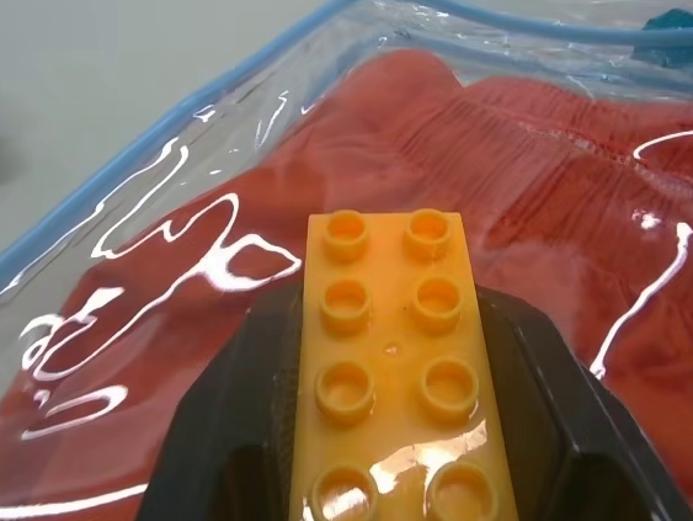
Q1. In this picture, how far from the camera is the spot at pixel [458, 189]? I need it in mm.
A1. 143 millimetres

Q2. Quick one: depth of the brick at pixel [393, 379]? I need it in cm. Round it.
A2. 8 centimetres

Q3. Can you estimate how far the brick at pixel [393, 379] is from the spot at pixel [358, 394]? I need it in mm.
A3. 6 millimetres

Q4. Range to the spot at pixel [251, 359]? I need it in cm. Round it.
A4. 7 centimetres

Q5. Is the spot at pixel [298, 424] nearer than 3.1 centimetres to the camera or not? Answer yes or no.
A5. No

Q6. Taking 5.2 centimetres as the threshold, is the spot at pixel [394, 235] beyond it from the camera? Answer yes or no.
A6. Yes

